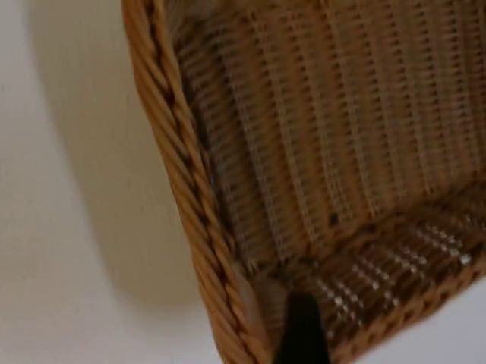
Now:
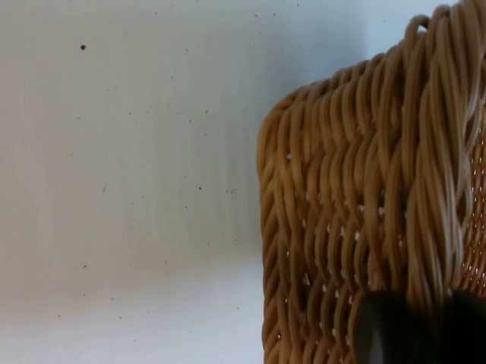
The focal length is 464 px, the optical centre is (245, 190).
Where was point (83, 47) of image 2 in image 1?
out of view
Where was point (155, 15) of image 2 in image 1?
out of view
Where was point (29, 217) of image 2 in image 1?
[59, 138]
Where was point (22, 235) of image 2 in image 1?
[57, 157]
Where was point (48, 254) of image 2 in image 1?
[90, 173]
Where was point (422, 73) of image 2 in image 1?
moved
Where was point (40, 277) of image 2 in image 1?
[87, 196]
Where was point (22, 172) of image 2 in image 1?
[40, 94]
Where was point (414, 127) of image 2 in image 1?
moved
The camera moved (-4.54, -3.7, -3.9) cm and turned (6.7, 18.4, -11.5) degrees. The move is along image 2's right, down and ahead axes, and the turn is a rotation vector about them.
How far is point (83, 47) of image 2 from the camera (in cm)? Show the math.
Match in image 1: out of view, so can't triangulate
Depth by eye: about 24.0 cm
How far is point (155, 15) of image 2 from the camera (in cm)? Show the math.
Match in image 1: out of view, so can't triangulate
Depth by eye: about 26.3 cm
